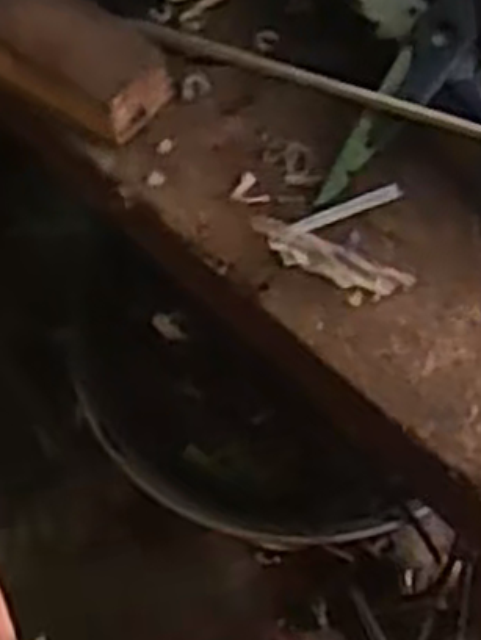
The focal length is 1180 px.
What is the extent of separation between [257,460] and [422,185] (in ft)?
0.833

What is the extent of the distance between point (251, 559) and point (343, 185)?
1.082 feet

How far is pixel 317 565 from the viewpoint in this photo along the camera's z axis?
30.41 inches

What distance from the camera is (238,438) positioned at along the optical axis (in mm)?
724

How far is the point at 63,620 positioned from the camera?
0.787 m

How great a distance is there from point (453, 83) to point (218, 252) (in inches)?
5.06

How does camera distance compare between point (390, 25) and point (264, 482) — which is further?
point (264, 482)

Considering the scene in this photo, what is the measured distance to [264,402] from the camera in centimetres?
70.8

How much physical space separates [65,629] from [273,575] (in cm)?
14.5

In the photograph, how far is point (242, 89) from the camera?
0.561 meters

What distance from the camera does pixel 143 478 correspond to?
747 mm

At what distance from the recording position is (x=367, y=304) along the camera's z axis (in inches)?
20.05

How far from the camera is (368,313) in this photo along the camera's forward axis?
50.7cm

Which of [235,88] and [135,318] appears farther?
[135,318]

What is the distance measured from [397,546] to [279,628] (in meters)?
0.095

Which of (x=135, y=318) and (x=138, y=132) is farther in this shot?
(x=135, y=318)

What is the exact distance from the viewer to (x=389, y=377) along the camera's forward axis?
1.625 feet

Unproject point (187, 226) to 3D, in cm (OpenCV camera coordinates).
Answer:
(-2.3, -4.1, 52.9)

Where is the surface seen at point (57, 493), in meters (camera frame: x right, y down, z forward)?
(-0.128, 0.122, 0.826)

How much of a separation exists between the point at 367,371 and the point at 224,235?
88 millimetres

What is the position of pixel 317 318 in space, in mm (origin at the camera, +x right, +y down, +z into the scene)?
(33, 0, 507)
